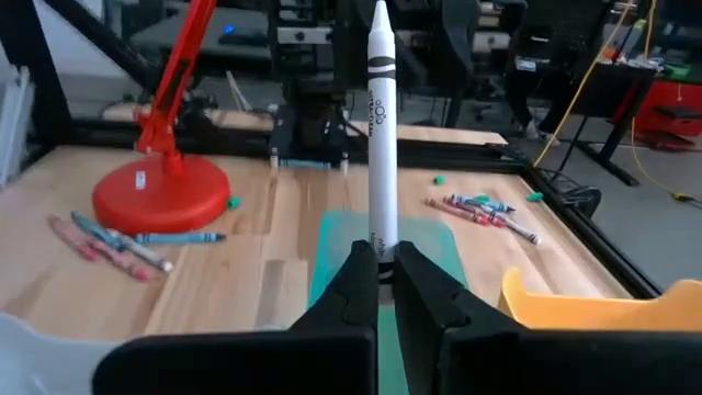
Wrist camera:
> Report the depth value at the white paper-wrapped crayon @ <382, 131>.
About 4.0 inches
> Report the depth value at the point at <406, 63>.
About 7.8 inches
> Report the depth value at the point at <408, 248>.
About 3.9 inches
> Report the depth value at the point at <438, 85>.
About 9.1 inches
> Report the depth value at the point at <475, 274>.
About 15.6 inches
> Report the depth value at the point at <557, 322>.
About 12.6 inches
